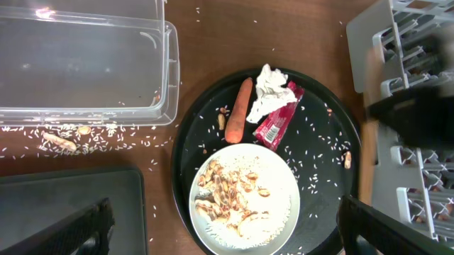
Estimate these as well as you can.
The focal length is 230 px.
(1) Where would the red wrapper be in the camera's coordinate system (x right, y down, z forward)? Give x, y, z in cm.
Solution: [7.8, 0.8, 41.5]
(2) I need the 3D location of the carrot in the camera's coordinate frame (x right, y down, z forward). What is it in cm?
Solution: [1.4, -0.7, 38.5]
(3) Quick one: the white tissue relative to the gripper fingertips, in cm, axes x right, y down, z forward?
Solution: [8.4, -9.0, 31.0]
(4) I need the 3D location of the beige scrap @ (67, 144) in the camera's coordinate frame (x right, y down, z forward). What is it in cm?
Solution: [-24.8, 2.6, 35.3]
